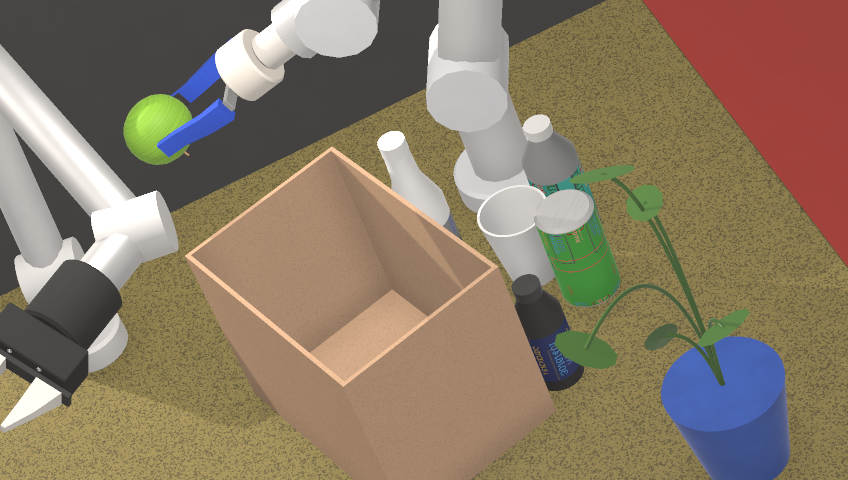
I'd like the real length of the can near (577, 248), please. Answer in feet. Tell me briefly.
Answer:
The maximum extent of the can near (577, 248) is roughly 0.4ft.
Could you tell me the width of the can near (577, 248)? Answer in feet. Tell me briefly.
Answer:
The width of the can near (577, 248) is 0.2ft.
